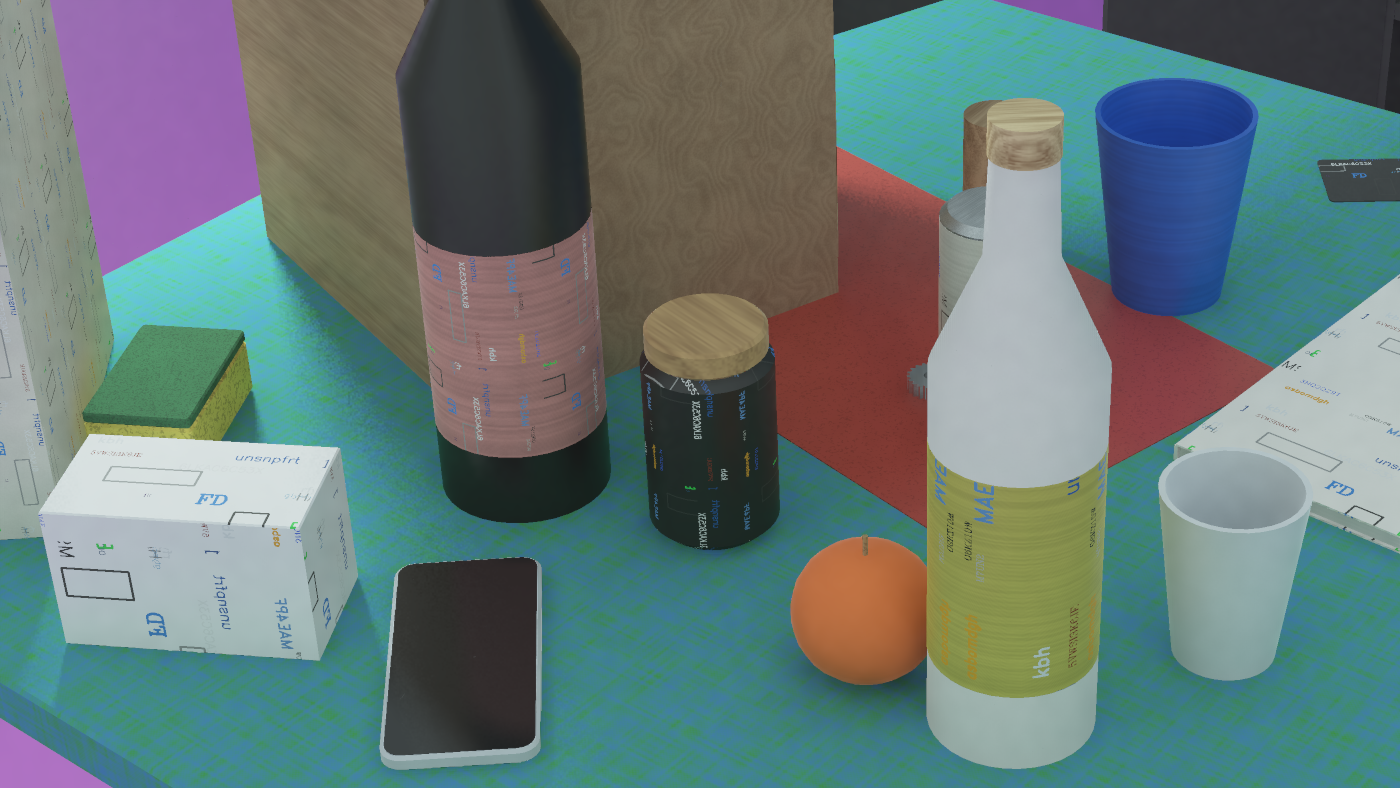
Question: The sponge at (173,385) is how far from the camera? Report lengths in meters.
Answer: 1.39

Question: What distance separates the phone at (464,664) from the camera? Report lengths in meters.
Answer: 1.23

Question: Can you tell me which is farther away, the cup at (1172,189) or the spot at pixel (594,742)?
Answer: cup at (1172,189)

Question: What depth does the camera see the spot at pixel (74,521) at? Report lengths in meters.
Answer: 1.23

